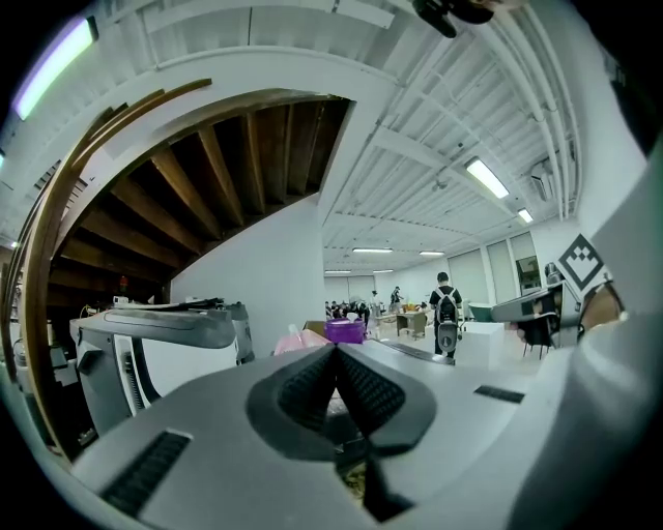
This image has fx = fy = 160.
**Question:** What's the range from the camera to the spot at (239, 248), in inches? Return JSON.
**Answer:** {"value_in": 59.7}

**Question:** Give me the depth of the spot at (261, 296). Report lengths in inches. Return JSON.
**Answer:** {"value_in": 60.0}

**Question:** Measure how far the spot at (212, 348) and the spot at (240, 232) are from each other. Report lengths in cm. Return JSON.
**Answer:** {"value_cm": 145.0}

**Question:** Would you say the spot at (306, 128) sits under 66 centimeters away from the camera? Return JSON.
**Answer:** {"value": false}

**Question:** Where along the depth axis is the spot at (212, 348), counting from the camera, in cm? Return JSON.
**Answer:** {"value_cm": 38.1}

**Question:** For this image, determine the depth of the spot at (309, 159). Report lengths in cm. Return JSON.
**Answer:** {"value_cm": 127.3}

